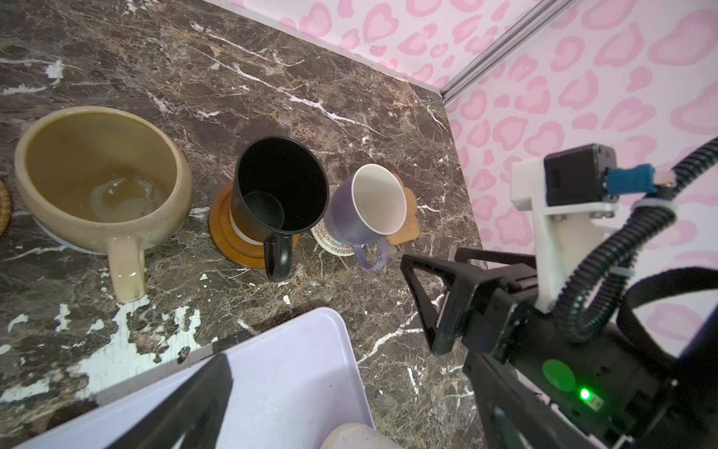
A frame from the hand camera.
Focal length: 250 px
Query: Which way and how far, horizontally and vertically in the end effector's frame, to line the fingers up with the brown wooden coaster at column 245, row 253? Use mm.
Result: It's 117 millimetres to the left and 71 millimetres down in the gripper's frame.
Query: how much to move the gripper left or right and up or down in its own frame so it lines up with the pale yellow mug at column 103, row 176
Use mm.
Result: In the gripper frame, pointing the fingers straight at the pale yellow mug at column 103, row 176 calls for a shift of 222 millimetres to the left and 21 millimetres up.
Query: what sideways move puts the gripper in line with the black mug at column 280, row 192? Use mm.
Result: 81 millimetres to the left, approximately.
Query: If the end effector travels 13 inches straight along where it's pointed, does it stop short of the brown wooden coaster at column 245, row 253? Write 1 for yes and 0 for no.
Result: 0
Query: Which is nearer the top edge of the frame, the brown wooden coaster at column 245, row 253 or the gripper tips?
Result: The brown wooden coaster at column 245, row 253 is nearer the top of the frame than the gripper tips.
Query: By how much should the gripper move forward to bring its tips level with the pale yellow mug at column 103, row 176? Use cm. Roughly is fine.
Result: Roughly 16 centimetres.
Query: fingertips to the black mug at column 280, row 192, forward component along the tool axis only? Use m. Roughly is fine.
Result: It's 0.23 metres.
